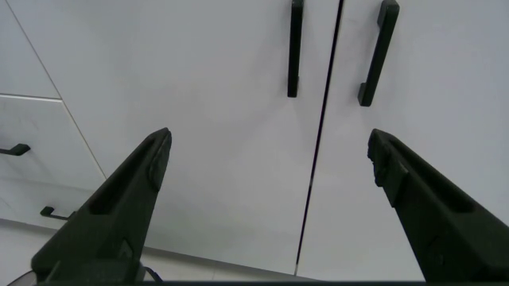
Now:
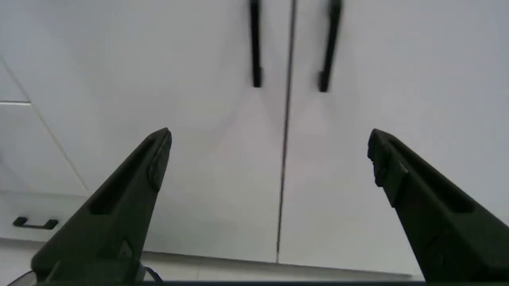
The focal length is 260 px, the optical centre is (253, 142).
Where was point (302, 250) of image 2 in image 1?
[323, 264]
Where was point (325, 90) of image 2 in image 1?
[367, 104]
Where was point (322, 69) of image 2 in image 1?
[365, 81]
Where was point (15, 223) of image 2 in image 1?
[42, 212]
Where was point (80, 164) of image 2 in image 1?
[105, 161]
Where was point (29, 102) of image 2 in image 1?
[61, 99]
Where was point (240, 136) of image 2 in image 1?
[268, 144]
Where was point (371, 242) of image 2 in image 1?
[399, 263]
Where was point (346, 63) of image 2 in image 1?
[392, 76]
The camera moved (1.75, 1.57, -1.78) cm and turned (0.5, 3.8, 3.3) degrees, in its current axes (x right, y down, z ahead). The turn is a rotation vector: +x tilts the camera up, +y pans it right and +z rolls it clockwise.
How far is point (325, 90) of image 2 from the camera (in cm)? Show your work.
In image 1: (367, 104)
Lens distortion: small
With the camera's turn undone = (367, 104) rotated by (-0.5, -3.8, -3.3) degrees = (345, 101)
Parallax in x = 345 - 325 = 20 px
Pixels from centre = 345 - 253 = 92 px
Depth = (focal length * move right - pixels from centre * move ahead) / parallax = (260 * 1.75 - 92 * (-1.78)) / 20 = (455 - (-163.76)) / 20 = 618.76 / 20 = 30.9 cm
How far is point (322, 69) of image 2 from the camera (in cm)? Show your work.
In image 1: (365, 81)
Lens distortion: small
With the camera's turn undone = (365, 81) rotated by (-0.5, -3.8, -3.3) degrees = (341, 79)
Parallax in x = 341 - 322 = 19 px
Pixels from centre = 341 - 253 = 88 px
Depth = (focal length * move right - pixels from centre * move ahead) / parallax = (260 * 1.75 - 88 * (-1.78)) / 19 = (455 - (-156.64)) / 19 = 611.64 / 19 = 32.2 cm
